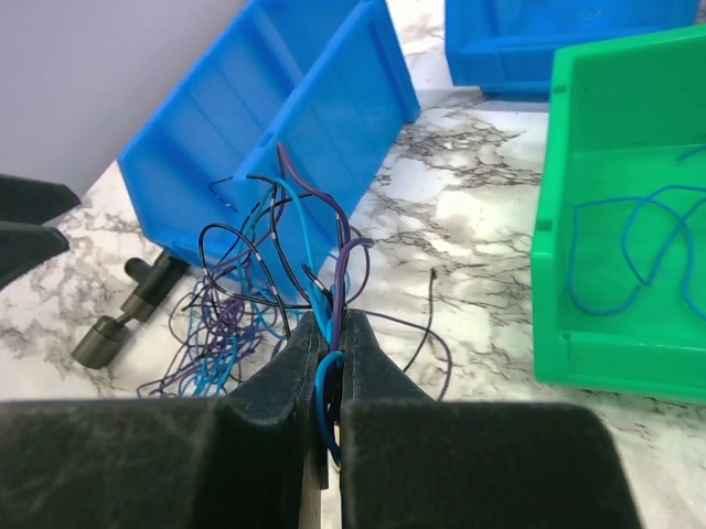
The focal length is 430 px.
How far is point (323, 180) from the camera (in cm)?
31.1
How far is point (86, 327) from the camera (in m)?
0.421
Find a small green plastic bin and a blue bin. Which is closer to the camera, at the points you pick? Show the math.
Small green plastic bin: at (629, 96), depth: about 24.9 cm
Blue bin: at (280, 52), depth: about 41.3 cm
Depths: 24.9 < 41.3
Closer to the camera: small green plastic bin
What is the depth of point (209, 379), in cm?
32.0
